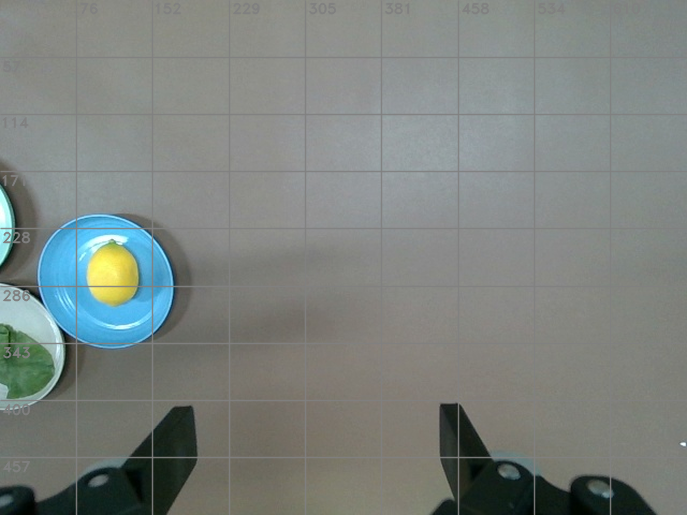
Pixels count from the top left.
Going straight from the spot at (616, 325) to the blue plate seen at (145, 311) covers 27.6 in.
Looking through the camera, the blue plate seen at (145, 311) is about 24.3 in away.
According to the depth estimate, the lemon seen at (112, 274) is 21.9 in from the camera.
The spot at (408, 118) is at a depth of 22.7 in.
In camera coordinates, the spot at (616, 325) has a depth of 24.1 in.
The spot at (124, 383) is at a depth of 25.5 in.
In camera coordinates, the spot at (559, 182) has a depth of 23.0 in.
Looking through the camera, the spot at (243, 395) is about 25.4 in away.
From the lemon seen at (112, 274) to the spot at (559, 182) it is 24.8 in.
